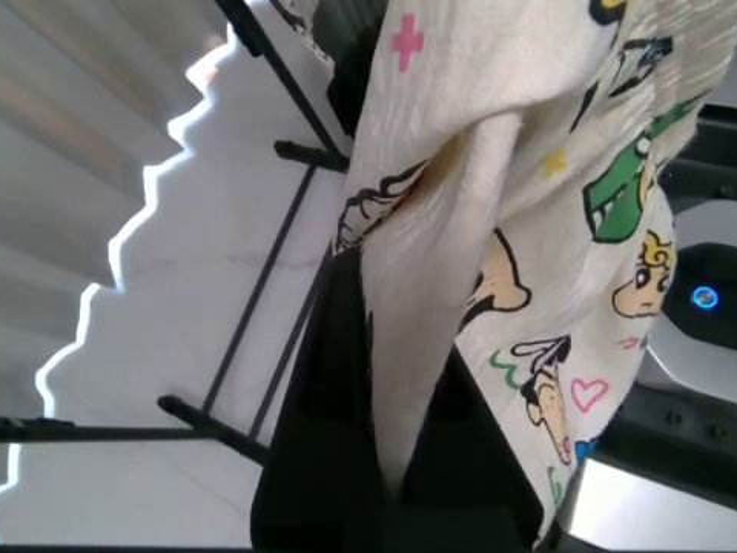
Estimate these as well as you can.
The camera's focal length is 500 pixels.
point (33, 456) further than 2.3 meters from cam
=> no
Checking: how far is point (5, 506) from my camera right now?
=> 1.23 meters
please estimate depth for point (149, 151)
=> 1.39 meters
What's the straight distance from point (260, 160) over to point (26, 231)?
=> 0.61 meters
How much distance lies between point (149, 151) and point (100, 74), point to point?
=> 0.26 meters
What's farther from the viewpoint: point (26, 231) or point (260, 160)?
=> point (260, 160)
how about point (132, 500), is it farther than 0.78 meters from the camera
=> yes
